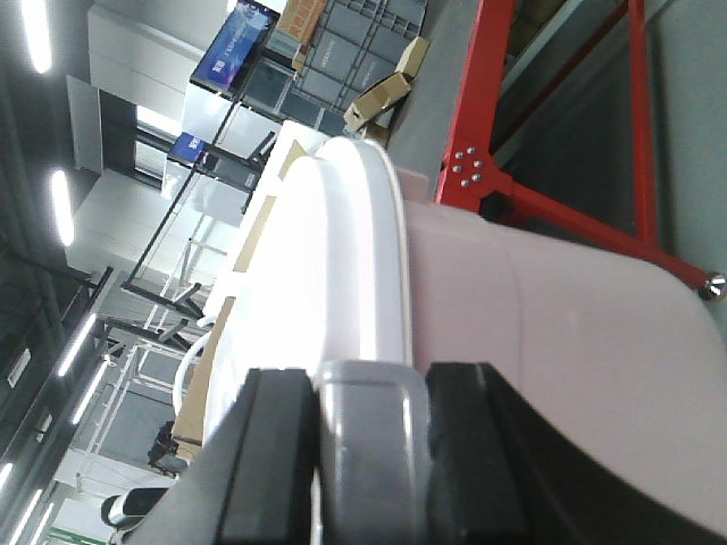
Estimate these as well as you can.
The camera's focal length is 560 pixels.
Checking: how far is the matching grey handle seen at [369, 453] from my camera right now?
The camera is separated from the matching grey handle seen at [369, 453] by 100 mm.
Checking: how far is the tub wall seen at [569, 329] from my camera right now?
The camera is separated from the tub wall seen at [569, 329] by 228 mm.
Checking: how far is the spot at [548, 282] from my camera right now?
The camera is separated from the spot at [548, 282] by 236 mm.
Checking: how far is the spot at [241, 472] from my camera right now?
The camera is separated from the spot at [241, 472] by 84 mm.
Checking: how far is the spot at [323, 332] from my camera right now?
The camera is separated from the spot at [323, 332] by 163 mm.
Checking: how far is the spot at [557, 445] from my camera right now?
The camera is separated from the spot at [557, 445] by 87 mm.
